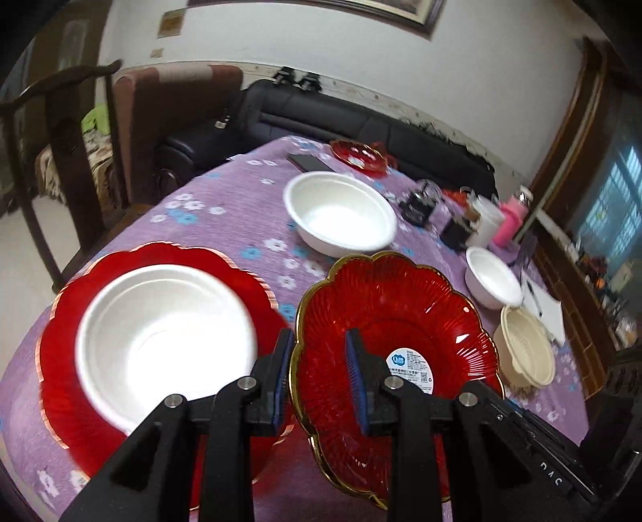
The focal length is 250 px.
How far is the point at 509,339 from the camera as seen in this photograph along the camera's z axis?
0.773ft

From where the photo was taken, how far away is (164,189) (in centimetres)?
112.1

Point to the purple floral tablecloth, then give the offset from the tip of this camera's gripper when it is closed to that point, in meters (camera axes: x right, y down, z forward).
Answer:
(241, 209), offset (-0.107, -0.119, 0.188)

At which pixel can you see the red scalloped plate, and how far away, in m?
(397,345), 0.154 m

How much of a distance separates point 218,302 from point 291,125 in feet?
4.691

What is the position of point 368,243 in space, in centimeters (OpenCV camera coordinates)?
(6.2, -3.5, 31.5)

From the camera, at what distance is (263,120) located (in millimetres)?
1285

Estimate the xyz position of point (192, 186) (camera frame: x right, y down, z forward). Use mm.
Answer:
(-194, -129, 325)

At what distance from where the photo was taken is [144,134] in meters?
0.839

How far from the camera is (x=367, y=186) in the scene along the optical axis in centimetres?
34.6

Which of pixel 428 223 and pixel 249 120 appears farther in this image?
pixel 249 120

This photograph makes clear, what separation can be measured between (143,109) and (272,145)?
857 mm

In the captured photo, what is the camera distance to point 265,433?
0.208 ft

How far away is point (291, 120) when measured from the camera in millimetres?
1276

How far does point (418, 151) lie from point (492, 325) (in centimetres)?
128.6

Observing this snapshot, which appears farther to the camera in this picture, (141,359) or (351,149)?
(351,149)

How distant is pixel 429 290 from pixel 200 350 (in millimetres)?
182

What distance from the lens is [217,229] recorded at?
27.9 cm

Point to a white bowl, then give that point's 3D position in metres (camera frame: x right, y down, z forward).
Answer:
[165, 341], at (-0.126, 0.057, 0.165)

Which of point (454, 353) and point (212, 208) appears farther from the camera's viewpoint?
point (212, 208)
